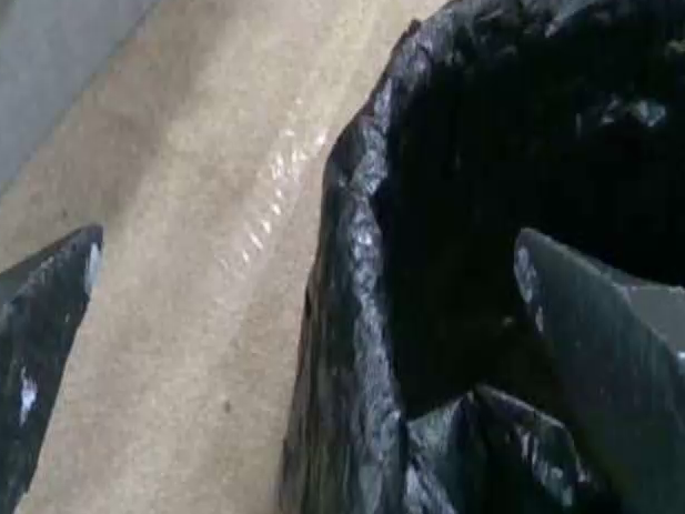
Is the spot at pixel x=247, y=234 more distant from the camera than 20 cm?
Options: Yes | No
Yes

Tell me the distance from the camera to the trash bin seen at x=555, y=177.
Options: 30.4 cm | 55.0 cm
30.4 cm

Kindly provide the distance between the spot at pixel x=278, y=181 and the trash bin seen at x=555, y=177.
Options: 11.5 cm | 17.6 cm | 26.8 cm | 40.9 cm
26.8 cm

